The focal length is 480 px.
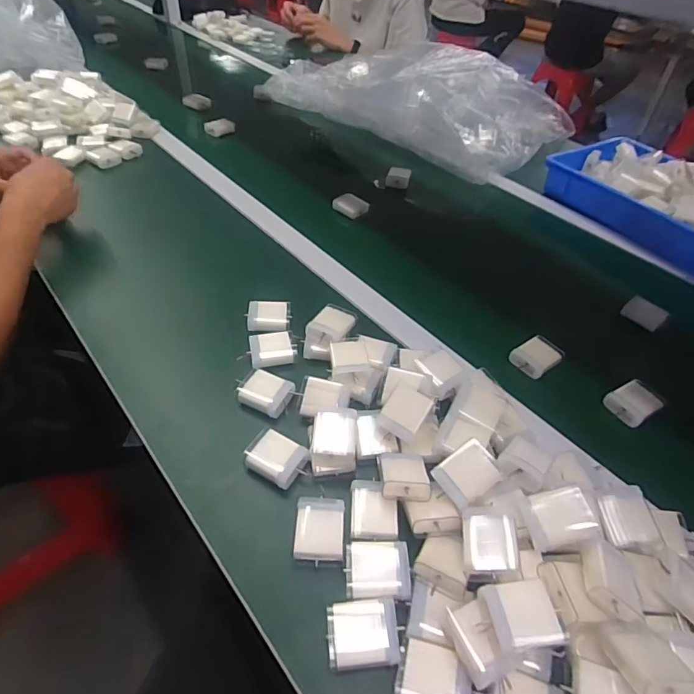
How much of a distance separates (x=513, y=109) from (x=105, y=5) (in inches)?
67.86

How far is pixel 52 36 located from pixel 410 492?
1.437 meters

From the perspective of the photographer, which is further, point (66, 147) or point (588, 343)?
point (66, 147)

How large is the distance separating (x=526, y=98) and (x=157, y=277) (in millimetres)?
910

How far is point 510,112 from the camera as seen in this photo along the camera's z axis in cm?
103.9

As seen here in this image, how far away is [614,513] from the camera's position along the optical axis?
435mm

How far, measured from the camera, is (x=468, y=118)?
969 mm

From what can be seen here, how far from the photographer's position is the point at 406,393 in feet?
1.549

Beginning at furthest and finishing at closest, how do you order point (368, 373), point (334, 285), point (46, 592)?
point (46, 592)
point (334, 285)
point (368, 373)

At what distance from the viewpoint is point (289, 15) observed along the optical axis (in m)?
1.517

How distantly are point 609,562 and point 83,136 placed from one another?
105.2cm

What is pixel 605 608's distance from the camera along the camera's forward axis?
13.89 inches

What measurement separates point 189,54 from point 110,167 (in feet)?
3.760

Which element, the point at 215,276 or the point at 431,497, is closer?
the point at 431,497

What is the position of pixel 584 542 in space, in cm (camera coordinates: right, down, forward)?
(18.9, 15.3, 38.9)

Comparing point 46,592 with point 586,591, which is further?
point 46,592

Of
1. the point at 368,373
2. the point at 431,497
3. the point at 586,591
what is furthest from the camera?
the point at 368,373

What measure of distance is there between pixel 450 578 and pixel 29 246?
2.074ft

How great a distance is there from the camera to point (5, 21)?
3.693 ft

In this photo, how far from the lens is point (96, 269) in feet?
2.262

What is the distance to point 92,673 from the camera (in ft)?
3.038

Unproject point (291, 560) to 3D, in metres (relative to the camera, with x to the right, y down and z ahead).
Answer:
(-0.045, 0.176, 0.412)

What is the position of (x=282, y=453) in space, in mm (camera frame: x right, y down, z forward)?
(-61, 100, 465)
